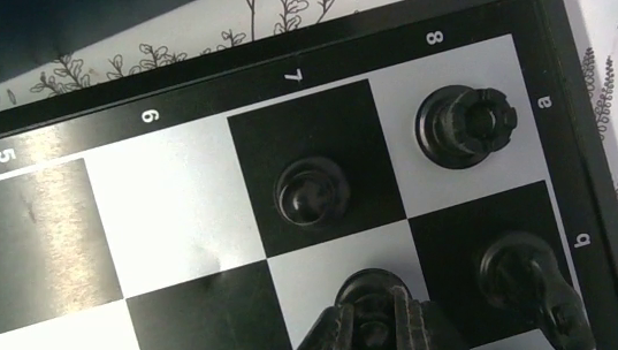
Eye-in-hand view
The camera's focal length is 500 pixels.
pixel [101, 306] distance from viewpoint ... 11.3 cm
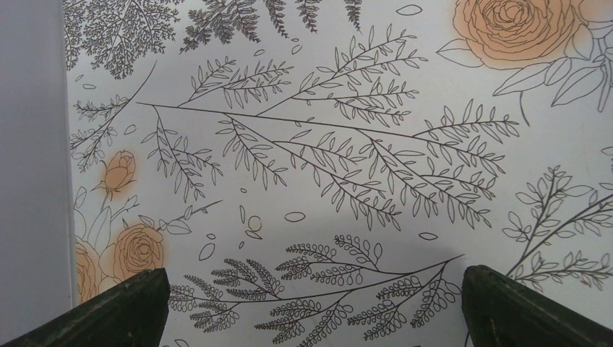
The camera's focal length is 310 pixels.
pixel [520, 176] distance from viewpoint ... 9.9 cm
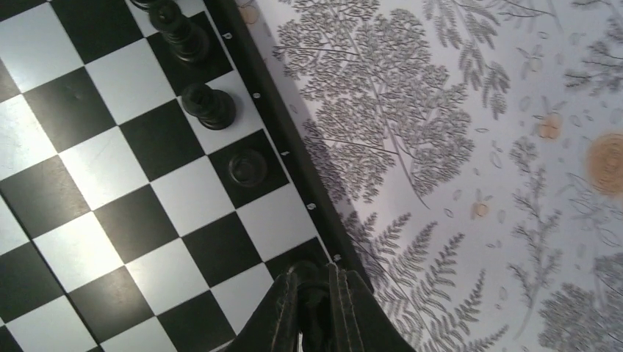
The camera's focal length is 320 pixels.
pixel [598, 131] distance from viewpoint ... 19.8 cm
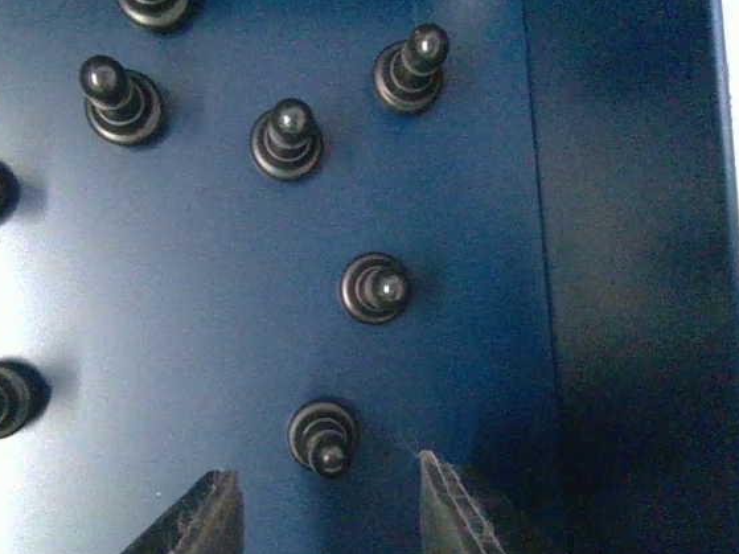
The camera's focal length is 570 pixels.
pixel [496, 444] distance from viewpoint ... 13.2 cm
